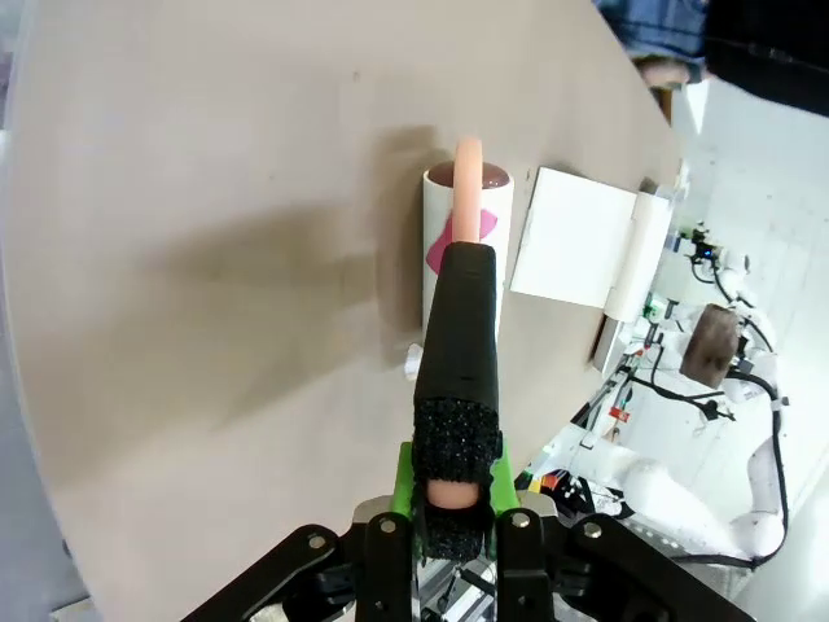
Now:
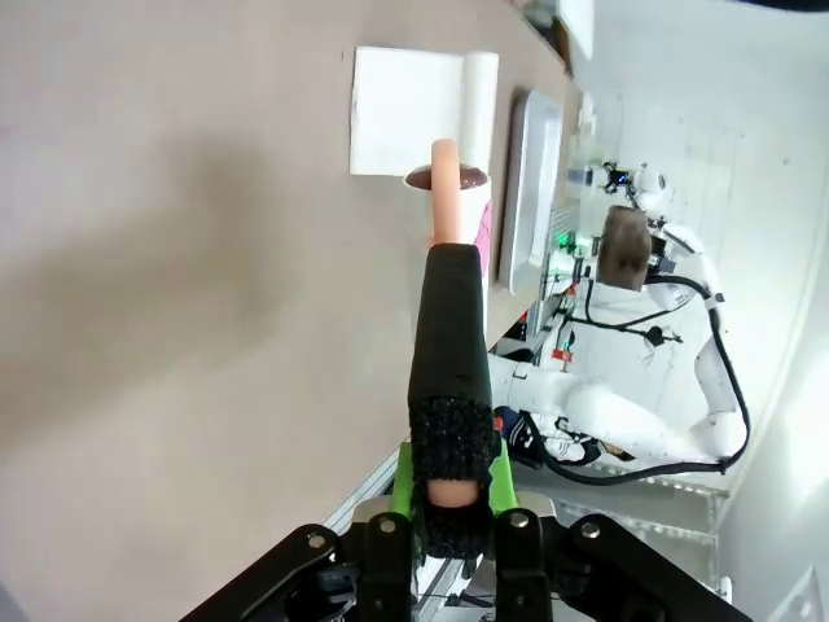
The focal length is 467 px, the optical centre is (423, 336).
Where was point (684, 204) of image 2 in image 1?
[760, 279]
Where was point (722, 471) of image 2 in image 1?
[752, 568]
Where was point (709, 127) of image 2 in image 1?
[795, 207]
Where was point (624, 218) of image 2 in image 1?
[719, 318]
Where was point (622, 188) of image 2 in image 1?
[707, 261]
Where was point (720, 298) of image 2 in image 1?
[786, 402]
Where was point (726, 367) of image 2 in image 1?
[778, 471]
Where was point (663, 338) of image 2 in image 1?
[718, 414]
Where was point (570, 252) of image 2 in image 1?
[646, 315]
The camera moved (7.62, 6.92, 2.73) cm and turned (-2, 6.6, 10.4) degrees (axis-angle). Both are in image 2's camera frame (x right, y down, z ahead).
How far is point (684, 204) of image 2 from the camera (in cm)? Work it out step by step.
In image 1: (760, 279)
Lens distortion: too large to triangulate
Depth: about 318.8 cm
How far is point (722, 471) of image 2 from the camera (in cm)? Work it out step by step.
In image 1: (752, 568)
Lens distortion: too large to triangulate
Depth: about 89.8 cm
